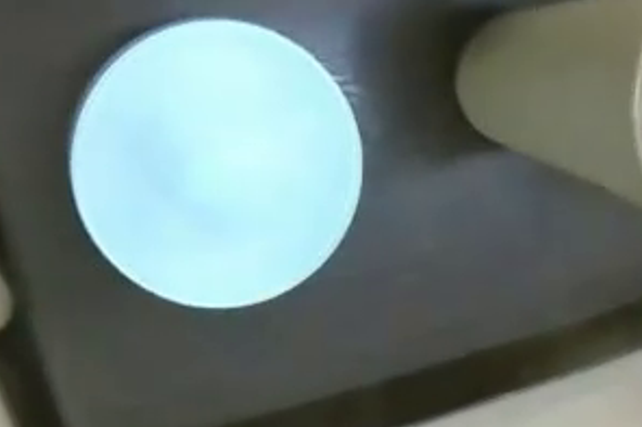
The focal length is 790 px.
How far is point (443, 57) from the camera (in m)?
0.39
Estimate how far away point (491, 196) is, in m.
0.42
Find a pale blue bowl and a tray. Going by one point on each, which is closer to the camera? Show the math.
Pale blue bowl: pixel (213, 161), depth ≈ 31.6 cm
Tray: pixel (489, 274), depth ≈ 43.4 cm
Comparison: 31.6 < 43.4
Closer: pale blue bowl
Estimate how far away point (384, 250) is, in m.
0.41
